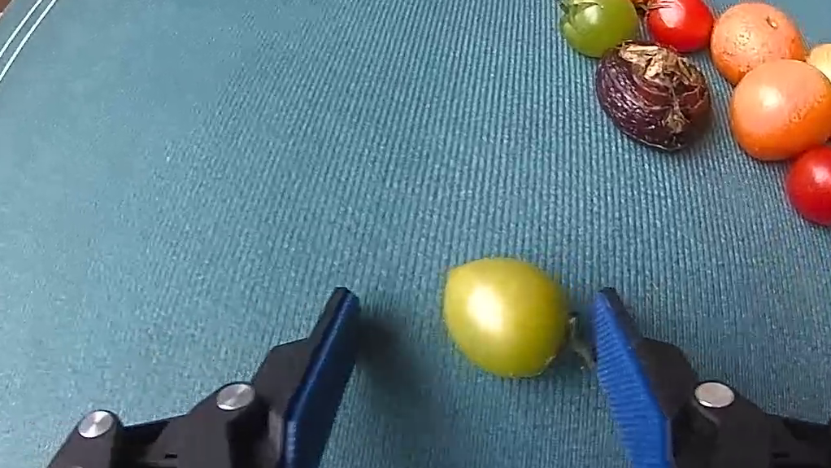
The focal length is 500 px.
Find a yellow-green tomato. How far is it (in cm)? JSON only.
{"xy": [504, 317], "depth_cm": 10.5}
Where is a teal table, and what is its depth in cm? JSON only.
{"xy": [282, 63], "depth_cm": 17.5}
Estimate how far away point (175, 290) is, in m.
0.124
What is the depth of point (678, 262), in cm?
13.7
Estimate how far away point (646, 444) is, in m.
0.072
